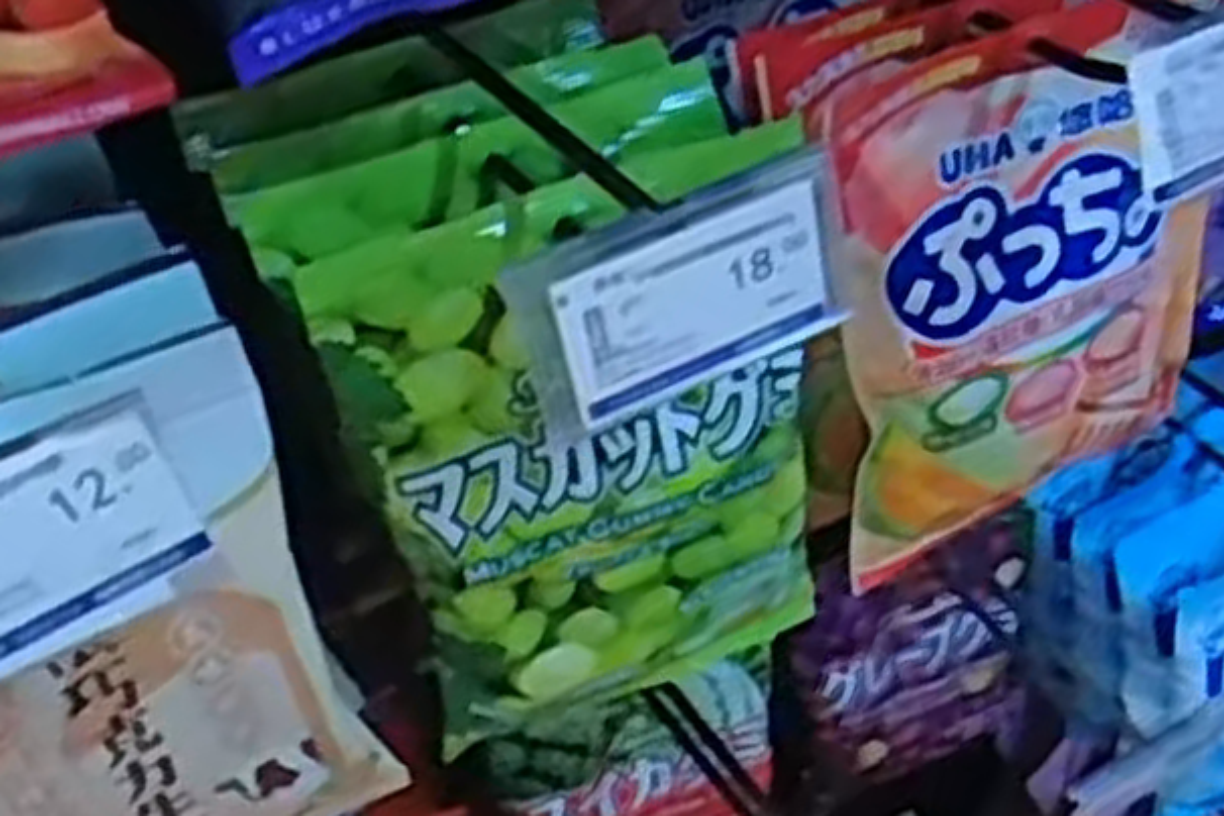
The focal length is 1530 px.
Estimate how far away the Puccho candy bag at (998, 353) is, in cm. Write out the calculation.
Edges: (968, 50), (964, 527)
Real size ≈ 16.3 cm
Size in pixels = sqrt((968 - 964)^2 + (527 - 50)^2) = 477 px
Depth = focal length * real size / size in pixels = 1530 * 16.3 / 477 = 52.3 cm
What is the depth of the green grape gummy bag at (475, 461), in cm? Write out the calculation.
Edges: (507, 199), (664, 681)
Real size ≈ 15.2 cm
Size in pixels = sqrt((664 - 507)^2 + (681 - 199)^2) = 507 px
Depth = focal length * real size / size in pixels = 1530 * 15.2 / 507 = 45.9 cm
